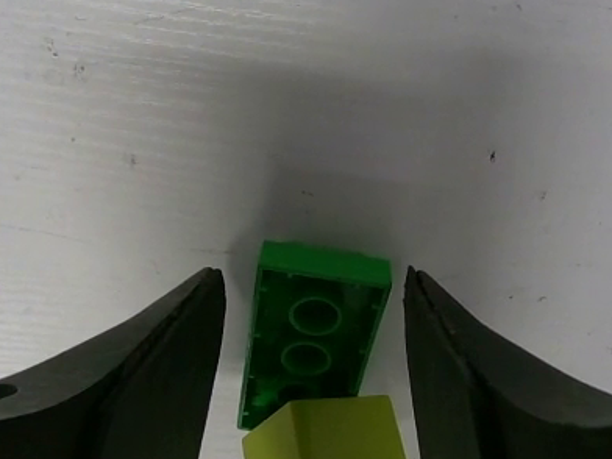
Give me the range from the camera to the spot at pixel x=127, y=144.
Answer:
I'd say 14.1 cm.
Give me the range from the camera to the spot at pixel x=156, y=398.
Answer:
I'd say 9.7 cm.
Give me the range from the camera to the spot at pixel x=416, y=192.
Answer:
I'd say 14.2 cm.
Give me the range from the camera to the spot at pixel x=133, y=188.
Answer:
I'd say 14.8 cm.
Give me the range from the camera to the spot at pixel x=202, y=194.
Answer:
I'd say 14.7 cm.
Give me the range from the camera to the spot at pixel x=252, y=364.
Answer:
I'd say 16.4 cm.
